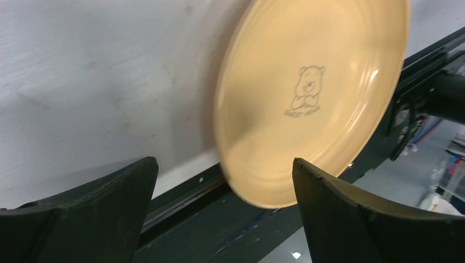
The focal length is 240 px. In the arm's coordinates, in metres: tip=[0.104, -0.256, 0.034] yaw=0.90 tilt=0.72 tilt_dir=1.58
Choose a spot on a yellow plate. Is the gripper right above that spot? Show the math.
Yellow plate: at (312, 63)
Spot straight below the gripper: (203, 144)
Error right in the picture: about 0.097 m
Error up in the picture: about 0.049 m
Picture right, in the arm's axes = (cos(yaw), sin(yaw)) = (cos(0.90), sin(0.90)) = (0.622, 0.783)
Picture up, in the arm's axes = (-sin(yaw), cos(yaw)) = (-0.783, 0.622)
Move = error right * picture right + error up * picture up = 0.097 * (0.622, 0.783) + 0.049 * (-0.783, 0.622) = (0.022, 0.106) m
Goal = tip + move = (0.104, -0.256) + (0.022, 0.106) = (0.126, -0.150) m
Distance to move = sqrt(0.022^2 + 0.106^2) = 0.108 m
Lined up (within 0.02 m)? 0.108 >= 0.02, so no
